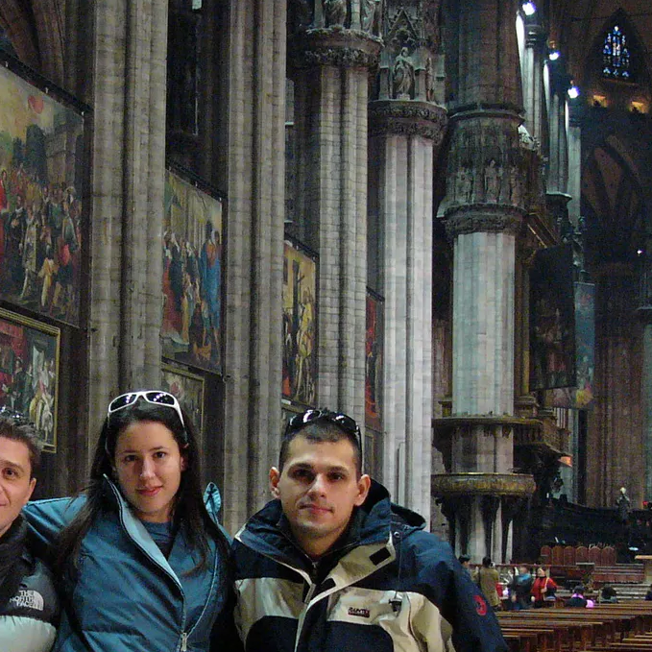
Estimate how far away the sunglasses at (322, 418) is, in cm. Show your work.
Edges: (285, 425), (361, 432)
Actual span: about 14.1 cm
Apparent span = sqrt((361 - 285)^2 + (432 - 425)^2) = 76 px
Focal length: about 1820 px
Depth = focal length * actual span / apparent span = 1820 * 14.1 / 76 = 337.7 cm
